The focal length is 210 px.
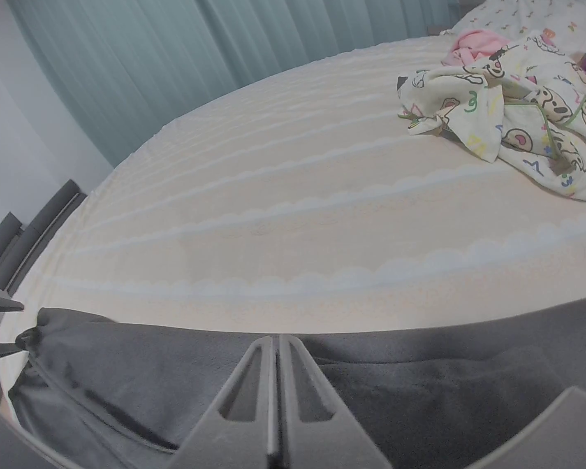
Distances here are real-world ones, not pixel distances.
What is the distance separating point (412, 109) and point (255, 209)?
0.215m

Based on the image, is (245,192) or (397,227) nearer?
(397,227)

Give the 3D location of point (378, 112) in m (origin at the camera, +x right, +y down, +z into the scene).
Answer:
(0.123, -0.170, 0.267)

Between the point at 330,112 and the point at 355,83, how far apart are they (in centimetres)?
16.1

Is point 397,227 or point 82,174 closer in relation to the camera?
point 397,227

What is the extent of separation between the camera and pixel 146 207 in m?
0.316

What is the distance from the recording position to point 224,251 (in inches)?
7.20

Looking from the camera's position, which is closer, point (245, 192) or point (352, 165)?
point (352, 165)

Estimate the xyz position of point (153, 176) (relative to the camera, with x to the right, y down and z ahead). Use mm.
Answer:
(-323, -134, 423)

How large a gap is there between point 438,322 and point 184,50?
5.703 feet

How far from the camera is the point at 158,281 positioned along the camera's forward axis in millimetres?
184

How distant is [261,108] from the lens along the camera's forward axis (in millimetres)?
476

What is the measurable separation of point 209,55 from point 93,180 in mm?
1716

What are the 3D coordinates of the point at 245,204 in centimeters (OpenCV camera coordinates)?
(-5.0, -3.1, 21.8)

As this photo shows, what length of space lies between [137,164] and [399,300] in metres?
0.858

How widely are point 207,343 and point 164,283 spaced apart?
3.95 inches

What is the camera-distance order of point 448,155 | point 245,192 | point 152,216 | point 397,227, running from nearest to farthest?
point 397,227, point 448,155, point 245,192, point 152,216

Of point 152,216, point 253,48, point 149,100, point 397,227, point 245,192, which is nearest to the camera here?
point 397,227

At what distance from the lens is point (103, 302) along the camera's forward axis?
0.188 m

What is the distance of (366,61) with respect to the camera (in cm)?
53.6

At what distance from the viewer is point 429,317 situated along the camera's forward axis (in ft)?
0.328

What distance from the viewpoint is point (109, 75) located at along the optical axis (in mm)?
1048

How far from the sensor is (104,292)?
200mm
